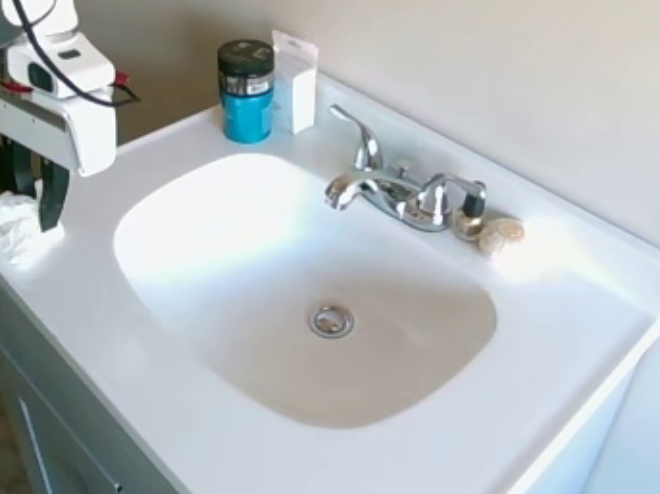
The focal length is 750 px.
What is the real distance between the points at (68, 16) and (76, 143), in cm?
11.8
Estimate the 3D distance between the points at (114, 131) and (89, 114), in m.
0.034
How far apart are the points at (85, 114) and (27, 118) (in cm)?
8.5
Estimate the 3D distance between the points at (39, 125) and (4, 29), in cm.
14.8
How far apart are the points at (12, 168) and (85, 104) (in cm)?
16.1
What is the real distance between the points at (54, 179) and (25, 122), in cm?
6.4
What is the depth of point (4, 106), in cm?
74.4
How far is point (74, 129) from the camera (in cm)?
67.7
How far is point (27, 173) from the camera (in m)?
0.791
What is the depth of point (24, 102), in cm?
72.6
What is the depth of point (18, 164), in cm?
77.6
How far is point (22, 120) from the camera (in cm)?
73.2
